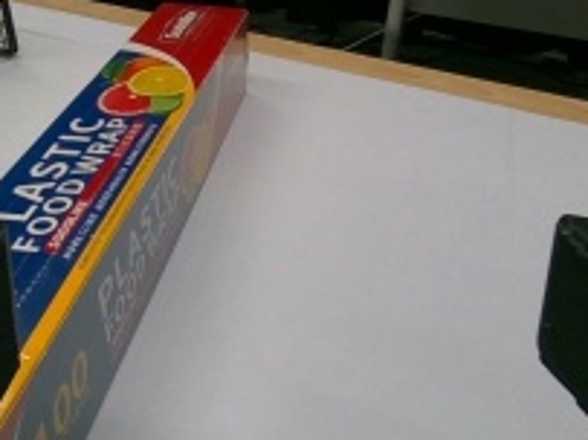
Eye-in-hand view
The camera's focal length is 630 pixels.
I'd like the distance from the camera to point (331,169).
Point (331,169) lies at roughly 335 millimetres from the camera.
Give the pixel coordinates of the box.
(105,166)
